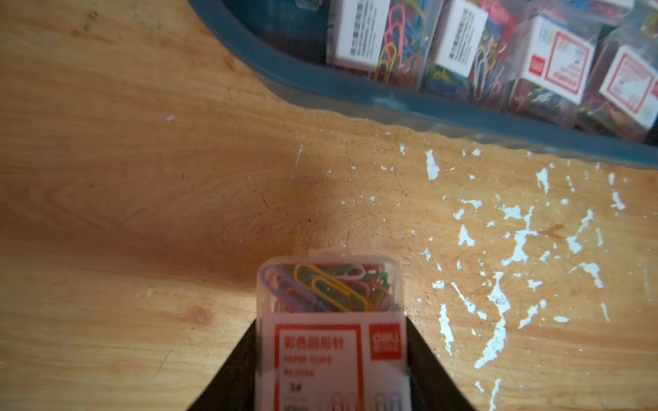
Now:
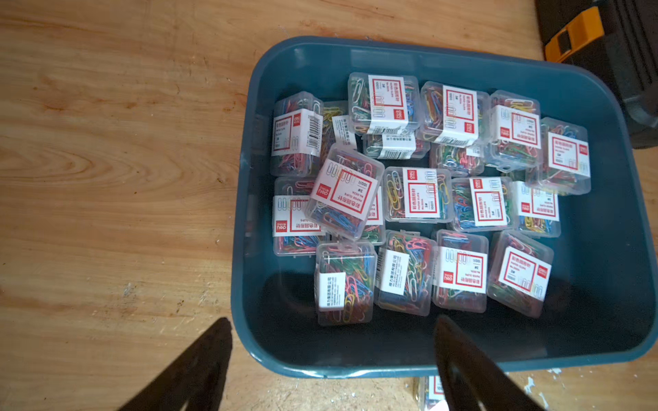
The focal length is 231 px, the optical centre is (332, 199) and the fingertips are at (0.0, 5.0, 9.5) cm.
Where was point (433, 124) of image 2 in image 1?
out of view
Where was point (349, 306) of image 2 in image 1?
[384, 69]
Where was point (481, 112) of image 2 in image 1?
out of view
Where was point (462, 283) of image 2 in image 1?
[553, 80]
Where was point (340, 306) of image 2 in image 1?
[372, 62]
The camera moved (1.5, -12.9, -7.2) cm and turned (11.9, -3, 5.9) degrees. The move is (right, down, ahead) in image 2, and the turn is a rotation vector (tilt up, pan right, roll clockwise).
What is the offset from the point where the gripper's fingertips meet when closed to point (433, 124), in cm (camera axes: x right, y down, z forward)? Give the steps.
Same point in image 1: out of view, so can't triangulate
Depth by eye: about 22.5 cm
Right of the camera: about 9.9 cm
Down from the camera: about -6.8 cm
From the fingertips = (right, down, depth) - fingertips = (9.9, -6.8, 22.5) - (0.0, 5.0, 9.5) = (9.9, -11.8, 13.0) cm
Between the fingers? no
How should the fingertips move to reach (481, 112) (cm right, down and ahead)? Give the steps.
Same point in image 1: out of view, so can't triangulate
Depth by eye: about 23.5 cm
Right of the camera: about 15.2 cm
Down from the camera: about -8.2 cm
From the fingertips = (right, down, depth) - fingertips = (15.2, -8.2, 23.5) - (0.0, 5.0, 9.5) = (15.2, -13.2, 14.0) cm
Between the fingers? no
